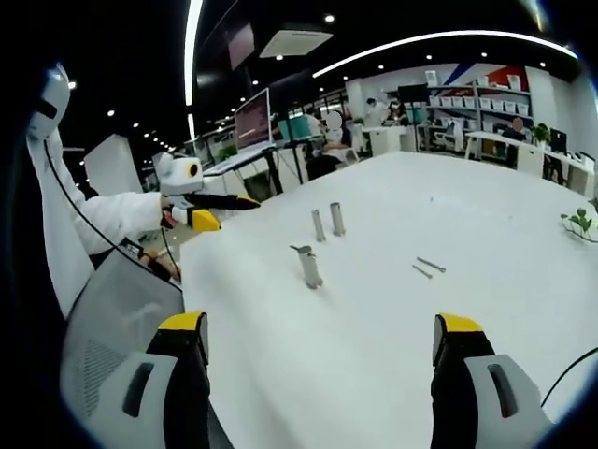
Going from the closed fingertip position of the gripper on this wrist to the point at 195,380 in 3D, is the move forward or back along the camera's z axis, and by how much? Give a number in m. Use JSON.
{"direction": "back", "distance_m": 0.074}

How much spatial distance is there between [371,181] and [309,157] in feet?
6.86

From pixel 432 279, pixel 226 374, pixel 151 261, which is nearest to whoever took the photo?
pixel 226 374

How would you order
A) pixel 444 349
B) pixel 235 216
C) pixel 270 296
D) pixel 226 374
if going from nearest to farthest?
pixel 444 349
pixel 226 374
pixel 270 296
pixel 235 216

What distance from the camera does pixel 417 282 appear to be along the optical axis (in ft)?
0.78

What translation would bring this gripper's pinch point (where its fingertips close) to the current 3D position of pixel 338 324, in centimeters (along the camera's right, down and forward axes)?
(2.8, 5.2, 9.1)

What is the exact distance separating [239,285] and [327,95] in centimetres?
640.1

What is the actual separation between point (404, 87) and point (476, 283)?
4.15m

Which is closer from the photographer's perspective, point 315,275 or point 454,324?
point 454,324

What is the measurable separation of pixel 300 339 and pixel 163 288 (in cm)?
28.4

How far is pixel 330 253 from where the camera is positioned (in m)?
0.35

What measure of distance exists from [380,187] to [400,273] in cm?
37.5

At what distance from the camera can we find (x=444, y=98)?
10.847ft

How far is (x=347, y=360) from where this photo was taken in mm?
172

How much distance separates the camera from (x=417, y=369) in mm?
138

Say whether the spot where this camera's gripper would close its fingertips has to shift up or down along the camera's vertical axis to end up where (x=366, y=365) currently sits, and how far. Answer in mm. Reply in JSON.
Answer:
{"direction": "down", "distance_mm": 77}

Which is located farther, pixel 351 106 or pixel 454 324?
pixel 351 106

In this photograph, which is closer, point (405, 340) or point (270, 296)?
point (405, 340)

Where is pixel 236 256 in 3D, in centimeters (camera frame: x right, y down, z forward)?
(-16.1, 6.0, 40.2)

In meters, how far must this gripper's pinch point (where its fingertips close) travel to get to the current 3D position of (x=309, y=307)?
0.13

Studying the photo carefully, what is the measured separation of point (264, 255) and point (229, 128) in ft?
17.87

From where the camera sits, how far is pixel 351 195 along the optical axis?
0.56 m

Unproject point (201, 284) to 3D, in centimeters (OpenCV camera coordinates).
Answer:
(-21.7, 11.0, 33.6)

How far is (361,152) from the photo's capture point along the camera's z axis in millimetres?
3400

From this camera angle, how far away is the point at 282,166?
6.985 feet

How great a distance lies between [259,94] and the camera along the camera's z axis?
2.144ft

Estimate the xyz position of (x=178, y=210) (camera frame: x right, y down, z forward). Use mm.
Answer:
(-196, -28, 244)
